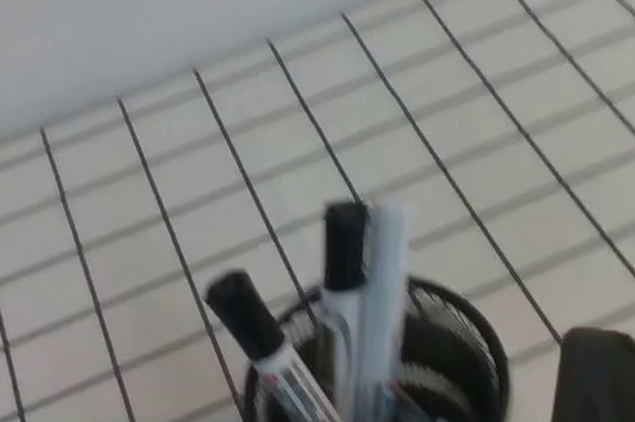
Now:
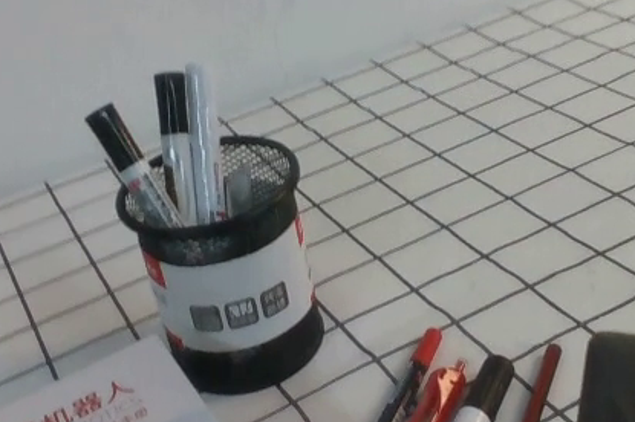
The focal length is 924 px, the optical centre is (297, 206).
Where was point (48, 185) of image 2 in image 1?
[124, 110]
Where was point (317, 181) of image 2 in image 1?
[476, 169]
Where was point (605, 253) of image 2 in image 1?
out of view
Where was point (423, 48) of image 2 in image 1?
out of view
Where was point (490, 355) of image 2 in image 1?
out of view
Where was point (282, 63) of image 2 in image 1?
out of view
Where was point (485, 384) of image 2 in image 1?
out of view
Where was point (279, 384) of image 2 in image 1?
out of view
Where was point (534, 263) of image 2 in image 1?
out of view
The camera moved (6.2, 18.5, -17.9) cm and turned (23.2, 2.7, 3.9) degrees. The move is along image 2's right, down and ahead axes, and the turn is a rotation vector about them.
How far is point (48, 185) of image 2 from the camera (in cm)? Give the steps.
Match in image 1: (124, 110)
Lens distortion: small
With the camera's turn undone = (124, 110) rotated by (-23.2, -2.7, -3.9) degrees = (76, 509)
Disparity in y = 509 - 185 = 324 px
Pixels from centre = 509 - 206 = 303 px
Depth = (focal length × move down - pixels from centre × move ahead) / disparity = (924 × 18.5 - 303 × (-17.9)) / 324 = (17094 - (-5423.7)) / 324 = 22517.7 / 324 = 69.5 cm
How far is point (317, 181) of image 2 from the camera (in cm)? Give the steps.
Match in image 1: (476, 169)
Lens distortion: small
With the camera's turn undone = (476, 169) rotated by (-23.2, -2.7, -3.9) degrees = (451, 546)
Disparity in y = 546 - 181 = 365 px
Pixels from centre = 546 - 206 = 340 px
Depth = (focal length × move down - pixels from centre × move ahead) / disparity = (924 × 18.5 - 340 × (-17.9)) / 365 = (17094 - (-6086)) / 365 = 23180 / 365 = 63.5 cm
